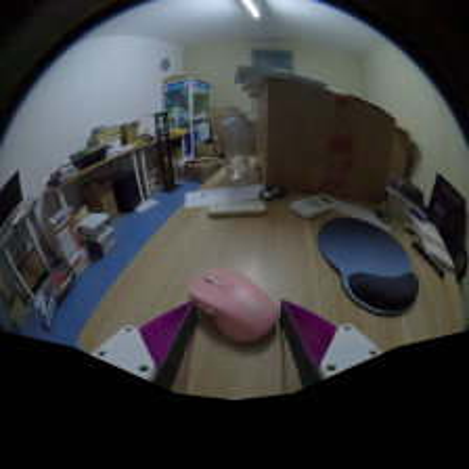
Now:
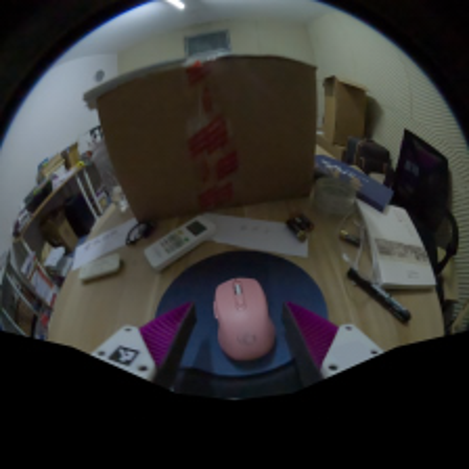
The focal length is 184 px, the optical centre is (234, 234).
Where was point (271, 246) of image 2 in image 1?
[371, 222]
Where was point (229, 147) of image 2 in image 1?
[350, 154]
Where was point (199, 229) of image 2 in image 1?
[328, 201]
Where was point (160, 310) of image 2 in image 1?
[321, 240]
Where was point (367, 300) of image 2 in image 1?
[423, 260]
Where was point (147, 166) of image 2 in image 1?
[297, 145]
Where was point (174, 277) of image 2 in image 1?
[320, 224]
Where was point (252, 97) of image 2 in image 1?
[367, 128]
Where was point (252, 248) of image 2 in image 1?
[362, 220]
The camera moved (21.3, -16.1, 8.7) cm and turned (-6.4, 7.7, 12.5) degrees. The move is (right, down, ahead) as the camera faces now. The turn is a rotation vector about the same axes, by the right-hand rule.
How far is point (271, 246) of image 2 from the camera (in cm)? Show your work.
In image 1: (371, 222)
Lens distortion: too large to triangulate
Estimated depth ≈ 30.9 cm
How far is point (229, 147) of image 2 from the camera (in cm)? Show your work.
In image 1: (350, 154)
Lens distortion: too large to triangulate
Estimated depth ≈ 30.5 cm
